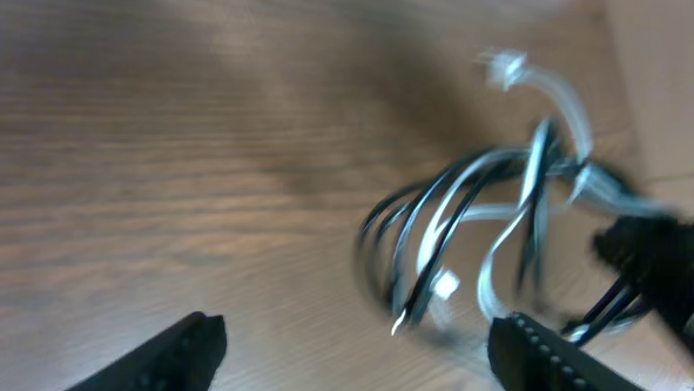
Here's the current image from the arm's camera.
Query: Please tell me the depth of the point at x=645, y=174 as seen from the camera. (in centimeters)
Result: 72.0 centimeters
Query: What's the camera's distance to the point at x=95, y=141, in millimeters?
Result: 244 millimeters
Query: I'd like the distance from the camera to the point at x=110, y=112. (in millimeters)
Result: 251 millimeters
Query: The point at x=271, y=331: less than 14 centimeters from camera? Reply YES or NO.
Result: NO
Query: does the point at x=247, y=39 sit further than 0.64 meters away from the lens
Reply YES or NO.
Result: NO
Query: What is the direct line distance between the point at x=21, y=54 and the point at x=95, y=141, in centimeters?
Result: 6.1 centimeters
